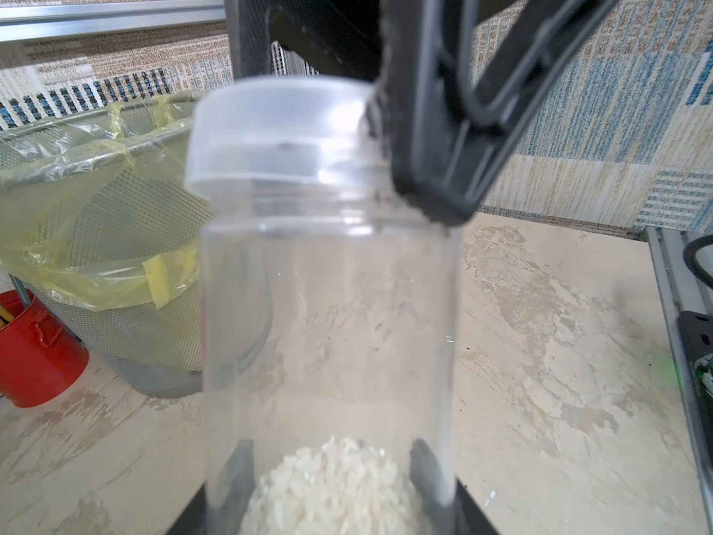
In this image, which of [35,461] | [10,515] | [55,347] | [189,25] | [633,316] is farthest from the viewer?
[189,25]

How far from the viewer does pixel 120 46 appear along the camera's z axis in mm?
433

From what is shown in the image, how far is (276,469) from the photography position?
0.187 ft

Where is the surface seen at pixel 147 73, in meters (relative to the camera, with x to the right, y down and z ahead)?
(-0.352, -0.306, 0.472)

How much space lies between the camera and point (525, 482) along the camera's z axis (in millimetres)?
287

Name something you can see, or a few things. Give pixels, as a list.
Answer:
- clear jar (329, 286)
- yellow bag (59, 153)
- moldy rice (329, 490)

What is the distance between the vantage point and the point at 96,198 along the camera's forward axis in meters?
0.197

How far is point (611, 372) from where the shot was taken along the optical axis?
357mm

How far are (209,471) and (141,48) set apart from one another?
0.631m

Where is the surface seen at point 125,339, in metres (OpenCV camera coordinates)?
(-0.226, 0.066, 0.279)

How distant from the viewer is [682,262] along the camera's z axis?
0.470m

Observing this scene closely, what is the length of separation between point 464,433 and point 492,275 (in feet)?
0.774

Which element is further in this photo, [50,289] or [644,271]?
[644,271]

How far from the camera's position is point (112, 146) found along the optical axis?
192 millimetres

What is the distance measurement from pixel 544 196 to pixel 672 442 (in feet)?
1.387

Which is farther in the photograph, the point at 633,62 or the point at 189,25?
the point at 189,25

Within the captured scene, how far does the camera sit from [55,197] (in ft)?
0.610

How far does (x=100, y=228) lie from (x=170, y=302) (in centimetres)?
8.6
